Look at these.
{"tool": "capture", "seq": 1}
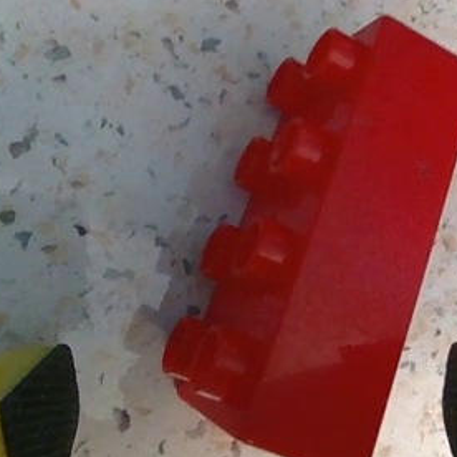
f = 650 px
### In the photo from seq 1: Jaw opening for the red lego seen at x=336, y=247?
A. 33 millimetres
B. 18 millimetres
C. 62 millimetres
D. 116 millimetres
A.

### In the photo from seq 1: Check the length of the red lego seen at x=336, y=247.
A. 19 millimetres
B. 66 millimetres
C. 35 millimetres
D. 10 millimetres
B.

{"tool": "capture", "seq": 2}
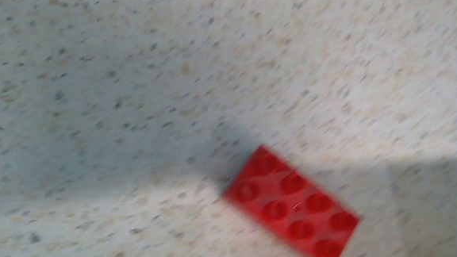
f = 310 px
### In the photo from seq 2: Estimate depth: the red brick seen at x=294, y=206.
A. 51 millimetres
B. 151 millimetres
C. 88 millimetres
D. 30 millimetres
B.

